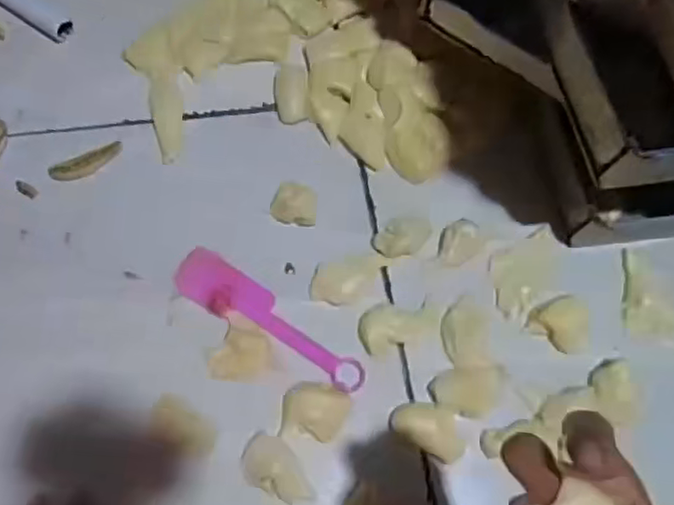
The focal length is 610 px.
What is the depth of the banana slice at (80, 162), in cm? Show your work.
Endpoints: (49, 176), (122, 148)
Physical size ≈ 7.4 cm
Size in the image = √((122 − 49)² + (176 − 148)²) = 78 px
Distance = focal length × physical size ÷ size in the image = 610 × 7.4 ÷ 78 = 57.9 cm
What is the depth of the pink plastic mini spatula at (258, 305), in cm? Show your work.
Endpoints: (180, 263), (365, 374)
Physical size ≈ 18.5 cm
Size in the image = √((365 − 180)² + (374 − 263)²) = 216 px
Distance = focal length × physical size ÷ size in the image = 610 × 18.5 ÷ 216 = 52.2 cm
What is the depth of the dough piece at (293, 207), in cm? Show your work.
Endpoints: (270, 204), (317, 204)
Physical size ≈ 4.3 cm
Size in the image = 317 − 270 = 47 px
Distance = focal length × physical size ÷ size in the image = 610 × 4.3 ÷ 47 = 55.8 cm
